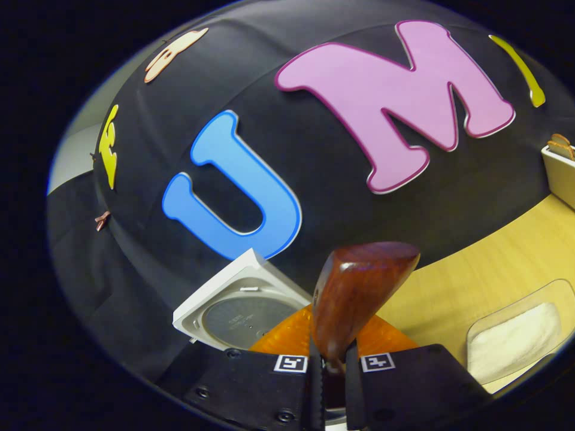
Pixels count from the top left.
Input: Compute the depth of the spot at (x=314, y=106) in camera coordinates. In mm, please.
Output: 246 mm
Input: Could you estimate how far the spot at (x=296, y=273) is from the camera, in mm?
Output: 479 mm
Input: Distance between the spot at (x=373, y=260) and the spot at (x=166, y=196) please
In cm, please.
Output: 45.2 cm
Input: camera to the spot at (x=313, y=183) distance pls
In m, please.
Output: 0.324 m
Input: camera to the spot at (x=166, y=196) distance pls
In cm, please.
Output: 37.9 cm
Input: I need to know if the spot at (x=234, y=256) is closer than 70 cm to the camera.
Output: yes
